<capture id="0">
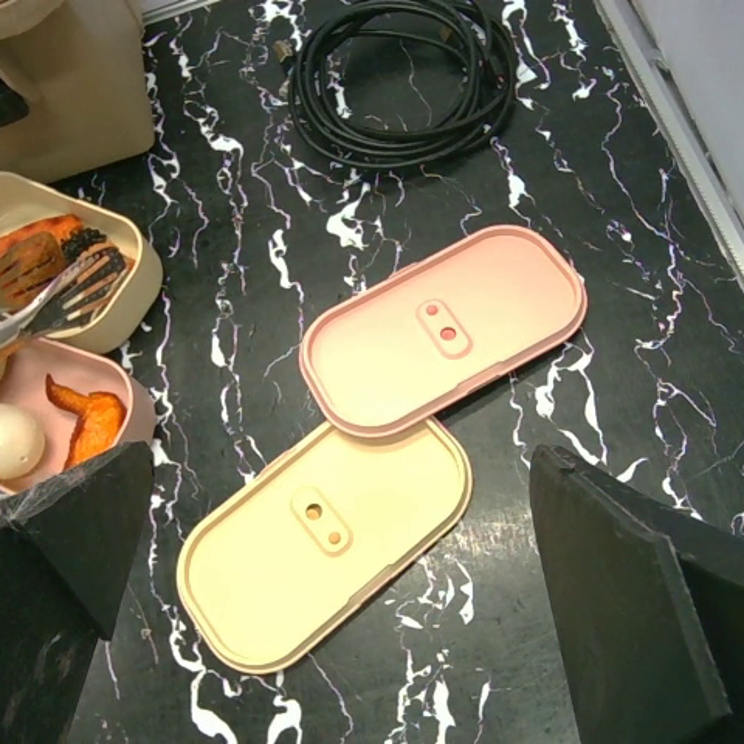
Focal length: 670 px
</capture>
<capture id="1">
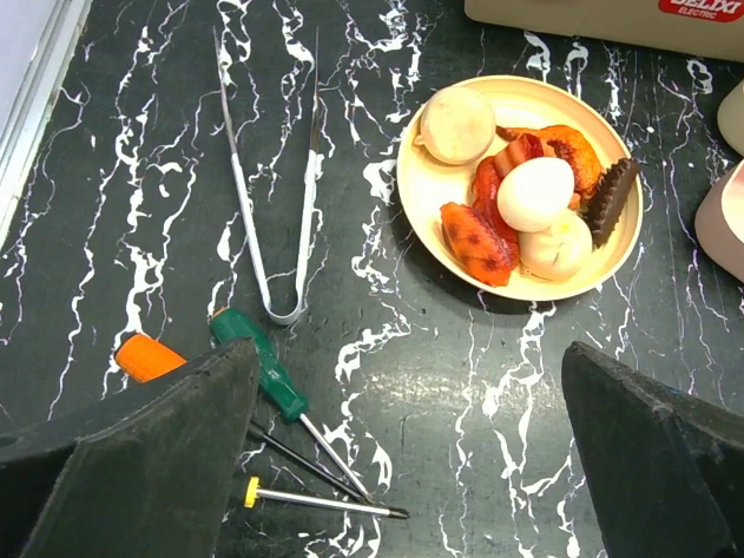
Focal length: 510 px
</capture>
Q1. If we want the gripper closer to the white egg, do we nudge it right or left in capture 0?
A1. left

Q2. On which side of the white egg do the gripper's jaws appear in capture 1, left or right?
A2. left

